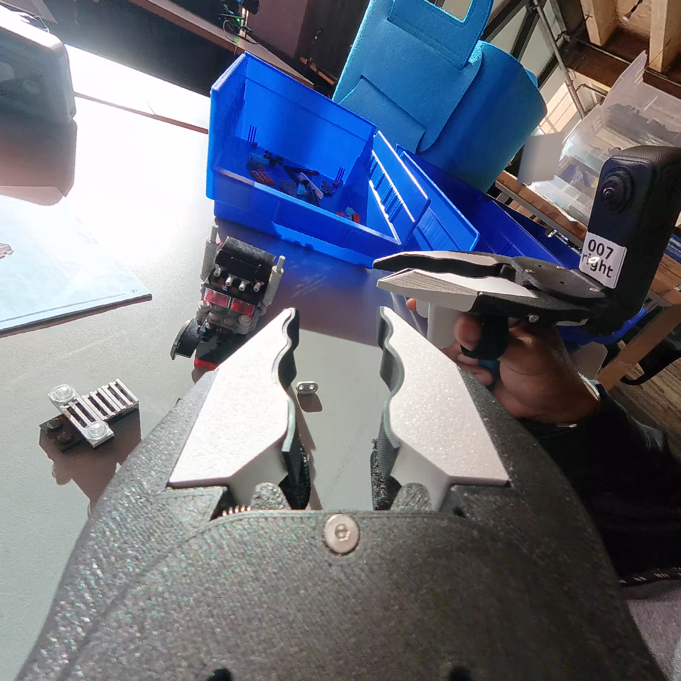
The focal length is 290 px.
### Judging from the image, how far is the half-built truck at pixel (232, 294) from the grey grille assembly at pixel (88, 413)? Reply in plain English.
Estimated: 8.8 centimeters.

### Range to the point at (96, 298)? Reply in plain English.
Roughly 17.6 centimeters from the viewpoint.

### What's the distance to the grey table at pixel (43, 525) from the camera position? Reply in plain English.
Maybe 10.8 centimeters.

